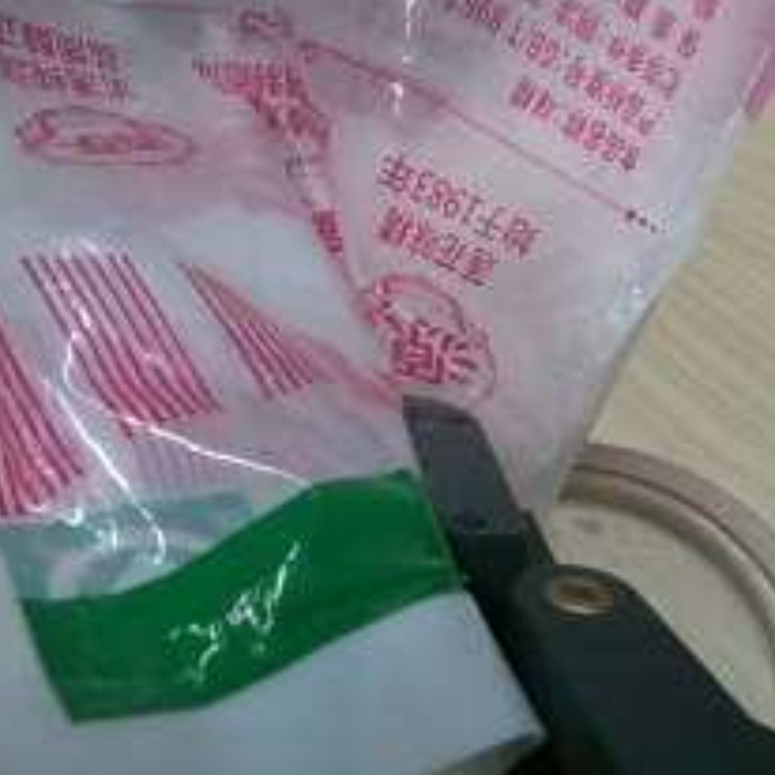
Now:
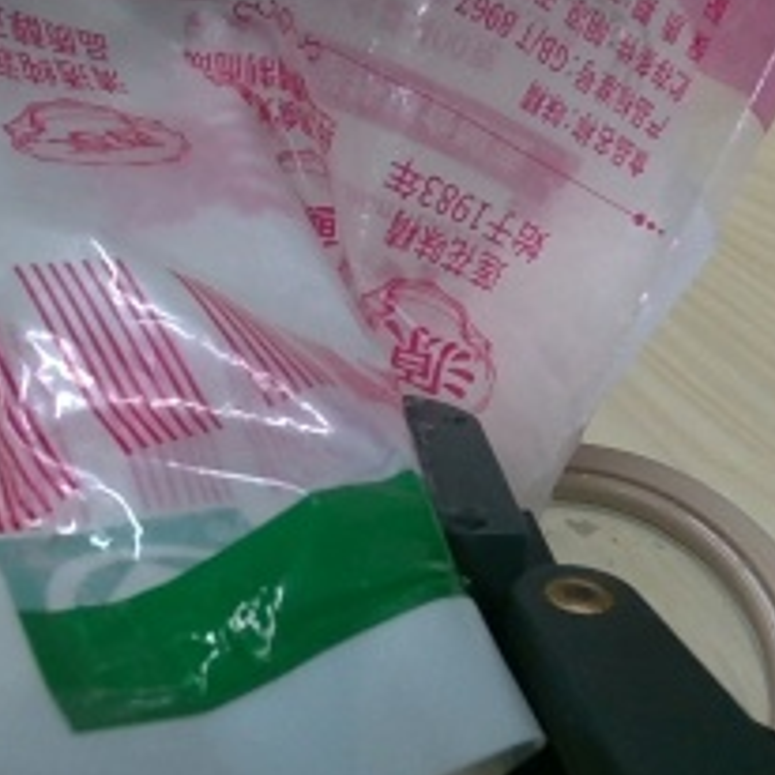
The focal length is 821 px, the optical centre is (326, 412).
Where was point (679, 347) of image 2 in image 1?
[685, 345]
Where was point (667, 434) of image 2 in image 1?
[674, 432]
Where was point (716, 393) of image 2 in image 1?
[723, 391]
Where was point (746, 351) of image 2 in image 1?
[753, 349]
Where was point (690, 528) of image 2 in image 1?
[699, 528]
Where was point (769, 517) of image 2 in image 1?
out of view
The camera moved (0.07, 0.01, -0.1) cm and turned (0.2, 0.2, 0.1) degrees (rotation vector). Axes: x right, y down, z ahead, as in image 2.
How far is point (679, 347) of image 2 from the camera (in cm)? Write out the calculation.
Same point in image 1: (685, 345)
Lens distortion: small
With the camera's turn undone = (685, 345) rotated by (-0.2, -0.2, -0.1) degrees = (681, 347)
Disparity in x = 681 − 679 = 2 px, too small to triangulate
Depth by eye ≈ 27.1 cm
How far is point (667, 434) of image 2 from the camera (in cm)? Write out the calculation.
Same point in image 1: (674, 432)
Lens distortion: small
With the camera's turn undone = (674, 432) rotated by (-0.2, -0.2, -0.1) degrees = (671, 434)
Disparity in x = 671 − 667 = 4 px, too small to triangulate
Depth by eye ≈ 25.2 cm
